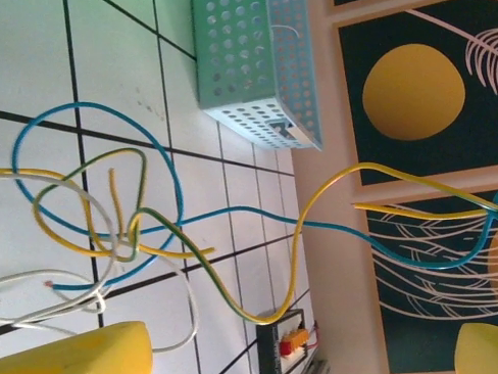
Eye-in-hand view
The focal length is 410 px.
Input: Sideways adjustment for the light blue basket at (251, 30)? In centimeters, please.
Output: left by 4.5 centimeters
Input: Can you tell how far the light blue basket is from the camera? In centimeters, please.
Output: roughly 38.0 centimeters
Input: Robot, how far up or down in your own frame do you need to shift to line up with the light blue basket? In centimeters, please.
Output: up by 4.3 centimeters
